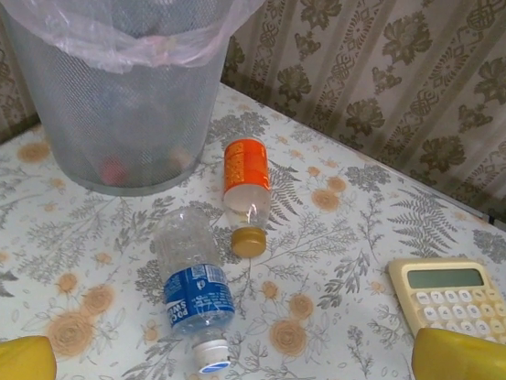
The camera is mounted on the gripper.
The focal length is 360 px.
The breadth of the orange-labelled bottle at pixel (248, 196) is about 6 centimetres.
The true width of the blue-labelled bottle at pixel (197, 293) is 6 centimetres.
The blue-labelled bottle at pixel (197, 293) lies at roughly 32 centimetres from the camera.
